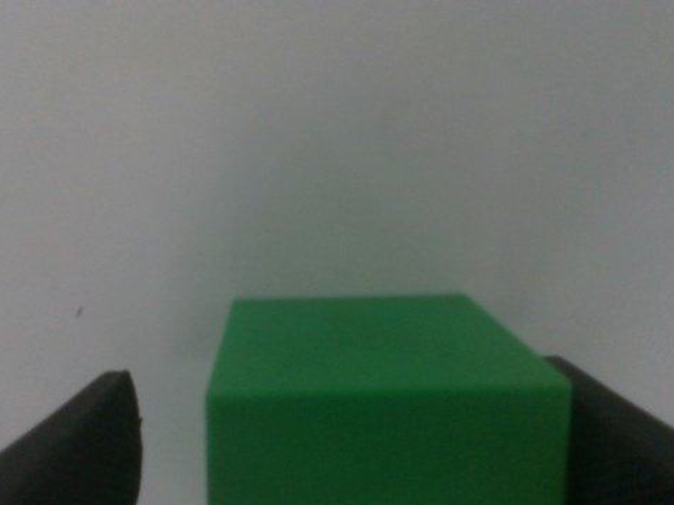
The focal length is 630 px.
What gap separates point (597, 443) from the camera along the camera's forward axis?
9.3cm

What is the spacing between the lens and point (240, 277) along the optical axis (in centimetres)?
14.2

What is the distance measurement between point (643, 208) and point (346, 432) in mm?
93

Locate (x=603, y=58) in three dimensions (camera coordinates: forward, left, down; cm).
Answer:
(14.3, -5.9, -4.3)

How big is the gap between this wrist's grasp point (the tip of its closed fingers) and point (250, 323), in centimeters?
2.6

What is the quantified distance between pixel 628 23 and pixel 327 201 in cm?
7.7

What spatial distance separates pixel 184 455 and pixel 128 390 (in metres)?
0.040

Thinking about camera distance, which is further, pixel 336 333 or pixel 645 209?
pixel 645 209

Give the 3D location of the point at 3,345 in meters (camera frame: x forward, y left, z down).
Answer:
(0.139, 0.073, 0.021)

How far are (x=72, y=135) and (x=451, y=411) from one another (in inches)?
3.78

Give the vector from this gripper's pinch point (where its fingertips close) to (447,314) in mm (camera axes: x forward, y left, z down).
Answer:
(19, -22, -16)

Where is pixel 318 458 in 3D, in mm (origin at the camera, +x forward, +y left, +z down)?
(99, 3, 32)

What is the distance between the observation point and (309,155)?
0.459ft

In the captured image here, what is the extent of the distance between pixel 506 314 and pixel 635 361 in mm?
34

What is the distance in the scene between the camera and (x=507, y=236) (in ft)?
0.479

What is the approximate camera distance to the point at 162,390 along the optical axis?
0.469ft

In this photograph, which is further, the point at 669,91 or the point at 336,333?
the point at 669,91

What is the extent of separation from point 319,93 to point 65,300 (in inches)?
2.83

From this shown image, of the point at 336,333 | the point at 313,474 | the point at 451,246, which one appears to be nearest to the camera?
the point at 313,474

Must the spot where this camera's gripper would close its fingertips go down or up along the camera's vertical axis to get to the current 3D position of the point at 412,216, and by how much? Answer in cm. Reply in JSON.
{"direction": "up", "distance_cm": 3.7}

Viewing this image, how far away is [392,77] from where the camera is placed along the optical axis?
0.139 m

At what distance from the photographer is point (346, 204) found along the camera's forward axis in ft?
0.465

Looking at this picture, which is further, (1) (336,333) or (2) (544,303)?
(2) (544,303)

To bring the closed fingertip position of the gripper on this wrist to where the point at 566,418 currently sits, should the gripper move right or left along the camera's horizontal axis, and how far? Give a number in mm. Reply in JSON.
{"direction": "right", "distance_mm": 35}

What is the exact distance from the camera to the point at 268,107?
0.452 ft

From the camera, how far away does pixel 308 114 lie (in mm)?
139

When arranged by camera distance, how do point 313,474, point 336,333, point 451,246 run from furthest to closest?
point 451,246 → point 336,333 → point 313,474
